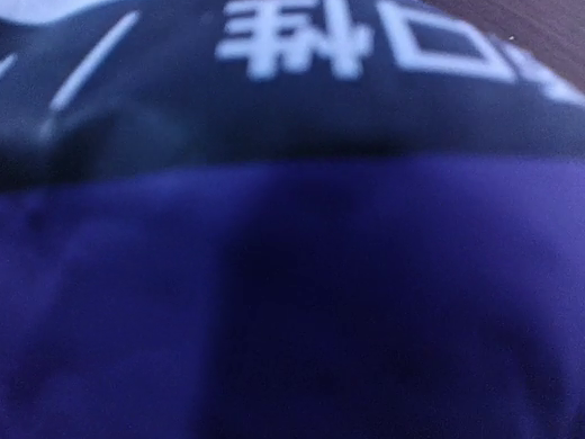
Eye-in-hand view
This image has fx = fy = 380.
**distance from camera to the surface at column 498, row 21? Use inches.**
around 10 inches

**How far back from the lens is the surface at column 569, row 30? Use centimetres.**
around 22 centimetres

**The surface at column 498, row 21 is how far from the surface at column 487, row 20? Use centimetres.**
around 1 centimetre

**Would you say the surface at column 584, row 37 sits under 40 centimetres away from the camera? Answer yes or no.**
yes

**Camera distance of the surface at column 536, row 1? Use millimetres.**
around 236 millimetres

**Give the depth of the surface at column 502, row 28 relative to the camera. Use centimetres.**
around 24 centimetres

